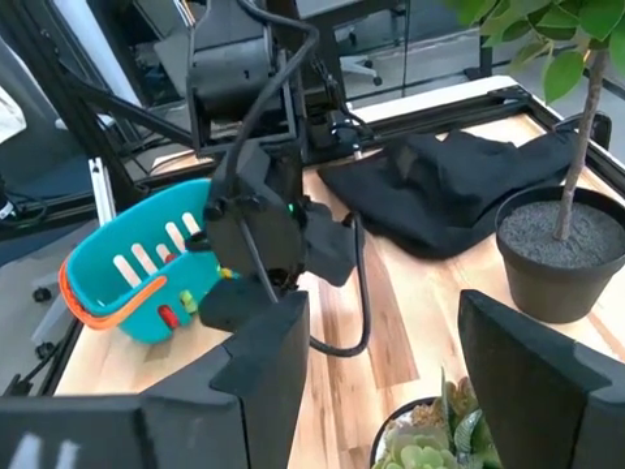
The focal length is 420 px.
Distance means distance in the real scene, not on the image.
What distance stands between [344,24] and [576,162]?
927mm

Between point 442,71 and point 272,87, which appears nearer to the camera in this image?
point 272,87

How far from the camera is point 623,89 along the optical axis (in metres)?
2.439

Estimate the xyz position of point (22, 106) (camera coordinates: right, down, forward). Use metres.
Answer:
(-1.116, -0.496, 1.720)

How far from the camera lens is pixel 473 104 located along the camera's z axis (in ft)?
2.529

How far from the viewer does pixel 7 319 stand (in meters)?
2.058

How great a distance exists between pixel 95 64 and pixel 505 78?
3363 mm

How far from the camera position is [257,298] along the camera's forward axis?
34.2 cm

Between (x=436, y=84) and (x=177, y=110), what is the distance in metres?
2.160

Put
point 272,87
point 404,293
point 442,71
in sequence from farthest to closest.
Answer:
point 442,71 → point 404,293 → point 272,87

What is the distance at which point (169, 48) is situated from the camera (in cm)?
140.9

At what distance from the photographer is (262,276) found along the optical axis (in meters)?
0.320

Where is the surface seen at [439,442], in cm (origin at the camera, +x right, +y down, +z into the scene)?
(8.6, 14.1, 27.8)

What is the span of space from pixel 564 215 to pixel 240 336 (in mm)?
374

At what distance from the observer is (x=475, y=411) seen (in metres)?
0.263

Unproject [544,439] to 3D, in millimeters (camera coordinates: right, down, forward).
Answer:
(38, 33, 65)

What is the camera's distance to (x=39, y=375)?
52.3cm

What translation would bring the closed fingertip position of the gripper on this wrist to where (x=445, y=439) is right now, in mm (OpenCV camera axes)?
(71, 121, 172)

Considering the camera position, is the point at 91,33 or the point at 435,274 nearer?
the point at 435,274

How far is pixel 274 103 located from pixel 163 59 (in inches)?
47.69

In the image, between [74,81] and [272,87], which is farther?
[74,81]

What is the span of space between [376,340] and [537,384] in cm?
38.9

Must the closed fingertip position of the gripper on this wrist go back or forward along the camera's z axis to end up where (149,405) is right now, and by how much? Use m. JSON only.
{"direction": "back", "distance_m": 0.069}

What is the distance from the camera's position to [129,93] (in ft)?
11.959

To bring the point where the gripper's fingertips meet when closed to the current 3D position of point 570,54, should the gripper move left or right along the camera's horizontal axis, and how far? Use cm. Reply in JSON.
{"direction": "right", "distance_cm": 12.8}

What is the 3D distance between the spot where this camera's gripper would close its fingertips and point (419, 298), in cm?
38.3

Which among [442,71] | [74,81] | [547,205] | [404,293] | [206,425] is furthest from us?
[442,71]
